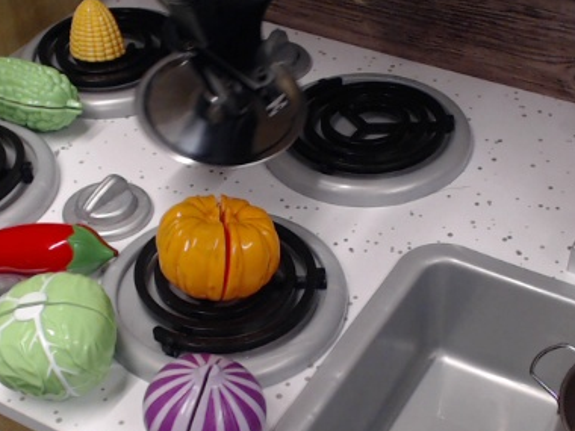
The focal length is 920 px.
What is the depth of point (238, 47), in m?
0.461
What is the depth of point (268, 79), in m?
0.453
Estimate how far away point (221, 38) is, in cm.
46.4
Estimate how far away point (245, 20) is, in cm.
46.5
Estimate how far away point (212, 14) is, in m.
0.448
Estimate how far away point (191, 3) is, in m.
0.432
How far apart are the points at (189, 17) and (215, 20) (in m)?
0.015
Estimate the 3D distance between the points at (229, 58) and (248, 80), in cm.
1.9
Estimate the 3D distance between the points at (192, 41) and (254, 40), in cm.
3.3
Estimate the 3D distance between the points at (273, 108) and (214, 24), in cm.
5.1
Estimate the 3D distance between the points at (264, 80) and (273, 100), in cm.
2.0
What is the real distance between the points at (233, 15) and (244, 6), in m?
0.007
